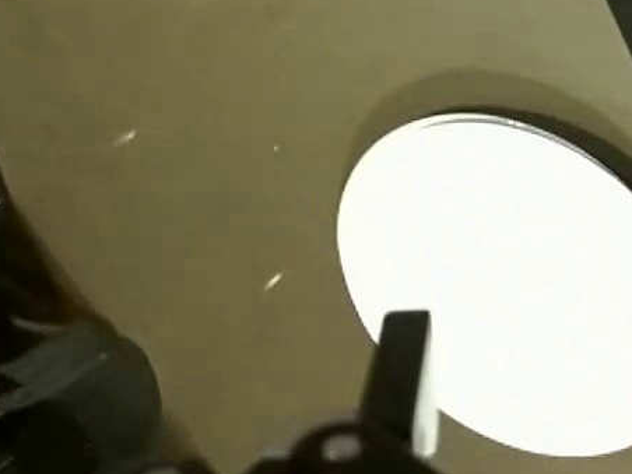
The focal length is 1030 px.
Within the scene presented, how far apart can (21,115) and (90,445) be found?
232 mm

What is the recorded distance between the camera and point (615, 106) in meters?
0.451

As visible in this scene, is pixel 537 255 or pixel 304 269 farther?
pixel 304 269

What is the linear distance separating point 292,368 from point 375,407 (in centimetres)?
56.1

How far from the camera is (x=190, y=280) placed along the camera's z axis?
69.8cm

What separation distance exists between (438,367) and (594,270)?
5.08 inches

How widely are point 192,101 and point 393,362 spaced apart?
1.595ft

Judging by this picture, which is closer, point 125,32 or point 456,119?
point 456,119

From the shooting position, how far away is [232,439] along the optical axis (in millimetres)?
771

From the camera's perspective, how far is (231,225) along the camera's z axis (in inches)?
25.49

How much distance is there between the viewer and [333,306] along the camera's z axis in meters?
0.633

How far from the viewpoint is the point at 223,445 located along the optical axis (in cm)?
78.0

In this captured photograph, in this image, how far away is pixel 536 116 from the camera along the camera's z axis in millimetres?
479

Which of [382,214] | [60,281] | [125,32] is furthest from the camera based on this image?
[60,281]

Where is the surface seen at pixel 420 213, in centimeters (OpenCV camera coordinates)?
(5.4, -1.2, 53.0)

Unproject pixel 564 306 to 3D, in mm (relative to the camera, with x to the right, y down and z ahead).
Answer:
(125, 36, 509)

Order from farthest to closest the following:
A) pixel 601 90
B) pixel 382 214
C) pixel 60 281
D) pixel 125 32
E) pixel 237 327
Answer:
pixel 60 281, pixel 237 327, pixel 125 32, pixel 382 214, pixel 601 90

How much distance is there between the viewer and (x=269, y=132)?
0.587m

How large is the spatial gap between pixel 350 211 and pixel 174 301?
20.8 cm

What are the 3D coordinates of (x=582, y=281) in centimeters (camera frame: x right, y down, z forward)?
(13.1, 2.2, 49.3)

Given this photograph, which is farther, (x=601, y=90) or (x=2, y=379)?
(x=2, y=379)

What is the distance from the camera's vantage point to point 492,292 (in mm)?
534

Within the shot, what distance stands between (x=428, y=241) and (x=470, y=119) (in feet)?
0.286
